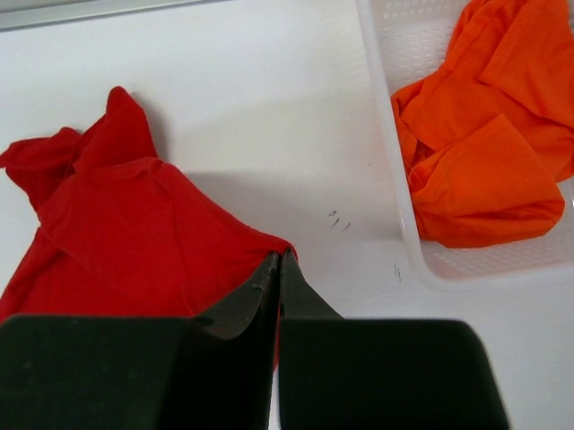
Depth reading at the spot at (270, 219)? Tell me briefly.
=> Roughly 41.2 cm from the viewpoint.
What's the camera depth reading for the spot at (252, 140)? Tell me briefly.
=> Around 42.3 cm.
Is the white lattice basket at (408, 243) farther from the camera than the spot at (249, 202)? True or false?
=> False
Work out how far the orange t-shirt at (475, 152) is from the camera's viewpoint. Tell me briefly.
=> That's 36.2 cm.
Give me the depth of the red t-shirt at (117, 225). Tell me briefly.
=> Roughly 35.3 cm.
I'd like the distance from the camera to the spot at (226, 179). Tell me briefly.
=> Its depth is about 41.8 cm.
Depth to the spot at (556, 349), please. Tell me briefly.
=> Roughly 39.0 cm from the viewpoint.
